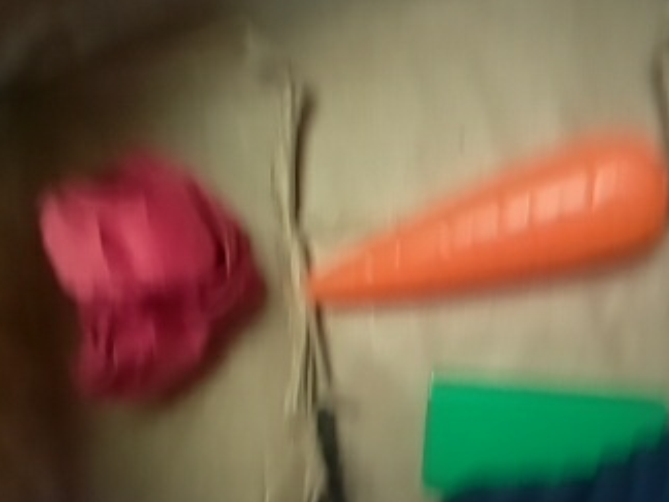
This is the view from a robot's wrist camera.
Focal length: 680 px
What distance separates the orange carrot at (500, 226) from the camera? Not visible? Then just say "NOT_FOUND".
About 17.0 centimetres

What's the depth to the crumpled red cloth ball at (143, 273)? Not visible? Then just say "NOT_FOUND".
About 15.5 centimetres

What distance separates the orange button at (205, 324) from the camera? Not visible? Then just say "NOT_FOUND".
NOT_FOUND

